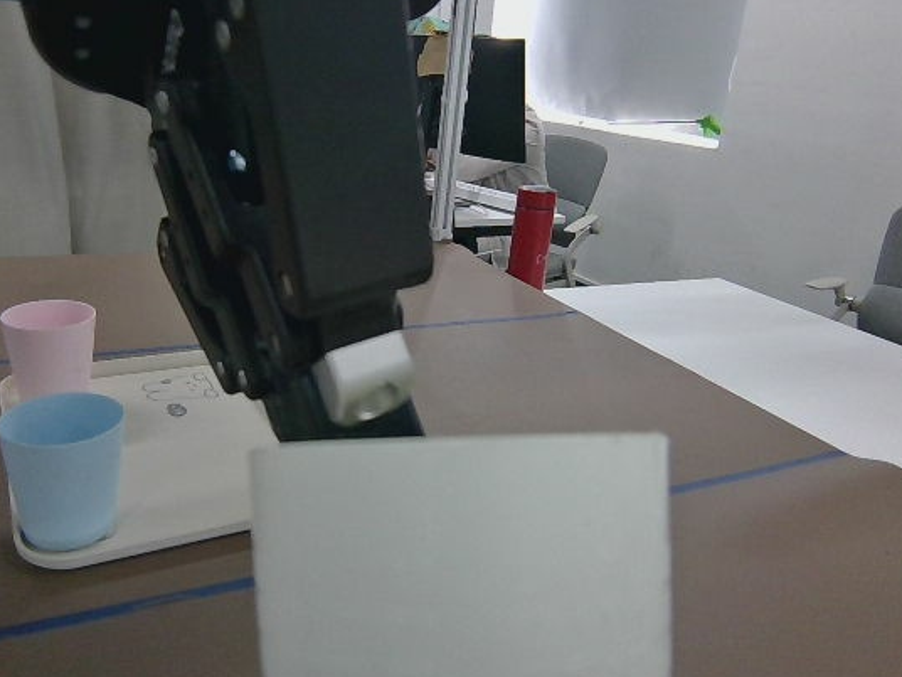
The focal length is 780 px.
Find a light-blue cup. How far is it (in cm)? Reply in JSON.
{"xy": [54, 426], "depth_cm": 51.9}
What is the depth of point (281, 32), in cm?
16.0
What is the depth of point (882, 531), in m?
0.59
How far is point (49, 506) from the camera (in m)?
0.48
